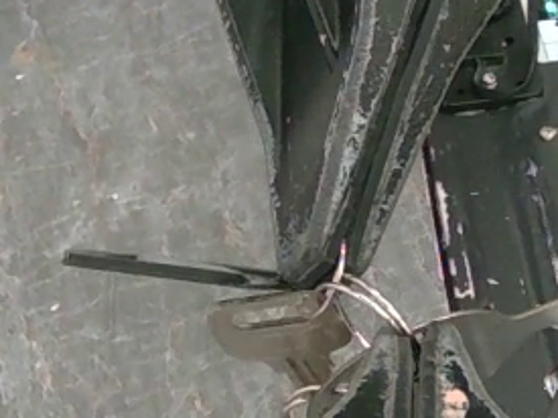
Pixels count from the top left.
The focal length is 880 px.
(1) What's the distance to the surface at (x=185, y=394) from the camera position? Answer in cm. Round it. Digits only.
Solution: 48
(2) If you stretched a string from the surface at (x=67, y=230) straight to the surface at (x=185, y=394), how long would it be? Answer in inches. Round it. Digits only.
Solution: 5
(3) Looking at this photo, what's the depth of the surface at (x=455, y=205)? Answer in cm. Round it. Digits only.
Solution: 52
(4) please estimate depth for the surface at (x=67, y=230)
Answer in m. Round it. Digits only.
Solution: 0.56
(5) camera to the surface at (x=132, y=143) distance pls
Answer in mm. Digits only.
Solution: 591
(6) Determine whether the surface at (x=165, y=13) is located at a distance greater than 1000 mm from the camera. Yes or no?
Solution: no
